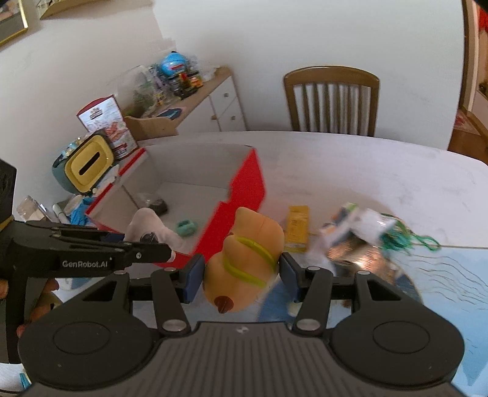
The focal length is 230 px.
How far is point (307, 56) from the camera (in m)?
0.901
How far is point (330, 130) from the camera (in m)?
1.070
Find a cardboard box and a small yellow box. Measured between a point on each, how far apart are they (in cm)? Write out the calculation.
Cardboard box: at (204, 182), depth ≈ 48.5 cm
Small yellow box: at (297, 223), depth ≈ 33.5 cm
Difference across the image ≈ 18.1 cm
Depth difference = 48.5 - 33.5 = 15.0 cm
Straight-line distance = √(difference across the image² + depth difference²) = √(18.1² + 15.0²) = 23.5 cm
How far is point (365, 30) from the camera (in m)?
0.692
